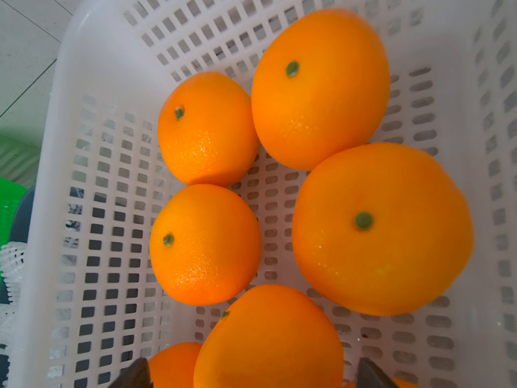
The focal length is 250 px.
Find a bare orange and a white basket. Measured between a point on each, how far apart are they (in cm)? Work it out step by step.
Bare orange: pixel (268, 373), depth ≈ 9.7 cm
White basket: pixel (502, 64), depth ≈ 10.2 cm
Offset across the image ≈ 15.0 cm
Depth offset = 10.2 − 9.7 = 0.5 cm
Total distance = √(offset across the image² + depth offset²) = √(15.0² + 0.5²) = 15.0 cm
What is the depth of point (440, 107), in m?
0.137
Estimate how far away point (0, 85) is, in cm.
29.1
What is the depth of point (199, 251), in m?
0.138
